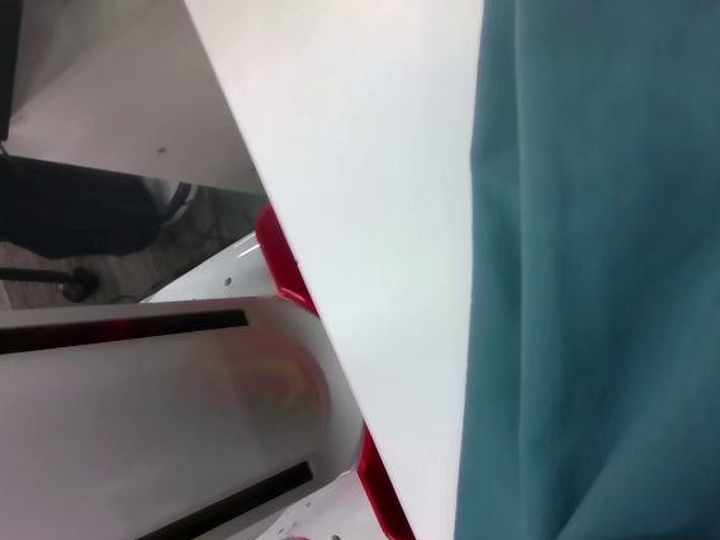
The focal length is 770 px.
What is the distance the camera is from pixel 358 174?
0.861ft

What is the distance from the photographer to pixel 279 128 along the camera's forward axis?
0.909 ft

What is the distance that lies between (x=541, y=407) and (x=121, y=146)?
64.9cm

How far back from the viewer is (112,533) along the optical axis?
475 millimetres

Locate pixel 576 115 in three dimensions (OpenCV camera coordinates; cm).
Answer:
(5.4, -3.9, 19.4)

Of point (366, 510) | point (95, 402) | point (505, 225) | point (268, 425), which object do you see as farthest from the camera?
point (366, 510)

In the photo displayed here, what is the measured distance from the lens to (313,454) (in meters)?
0.678

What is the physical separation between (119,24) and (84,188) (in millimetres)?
529

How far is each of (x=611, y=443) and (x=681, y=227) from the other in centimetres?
5.9

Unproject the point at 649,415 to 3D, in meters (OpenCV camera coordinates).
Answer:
(0.073, 0.037, 0.193)

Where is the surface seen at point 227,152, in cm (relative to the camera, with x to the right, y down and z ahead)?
(-15.1, -13.4, 88.6)

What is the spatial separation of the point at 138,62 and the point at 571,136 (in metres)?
0.540

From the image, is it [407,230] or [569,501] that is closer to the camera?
[569,501]

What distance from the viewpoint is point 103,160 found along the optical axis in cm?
78.1

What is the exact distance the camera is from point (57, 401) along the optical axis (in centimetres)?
48.7

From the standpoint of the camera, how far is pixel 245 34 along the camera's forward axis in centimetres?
28.6

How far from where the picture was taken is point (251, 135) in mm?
282

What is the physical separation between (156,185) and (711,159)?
1.129 meters

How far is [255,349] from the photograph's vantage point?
0.684m

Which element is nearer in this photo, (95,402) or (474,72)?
(474,72)

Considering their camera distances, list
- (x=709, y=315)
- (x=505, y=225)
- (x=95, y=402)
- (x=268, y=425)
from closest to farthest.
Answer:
(x=709, y=315)
(x=505, y=225)
(x=95, y=402)
(x=268, y=425)

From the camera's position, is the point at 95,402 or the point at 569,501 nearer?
the point at 569,501

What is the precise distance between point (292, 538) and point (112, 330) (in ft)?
1.248
